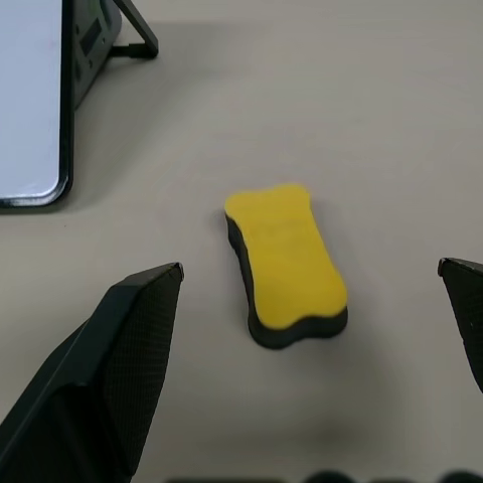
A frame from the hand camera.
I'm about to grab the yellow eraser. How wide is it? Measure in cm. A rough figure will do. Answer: 4 centimeters
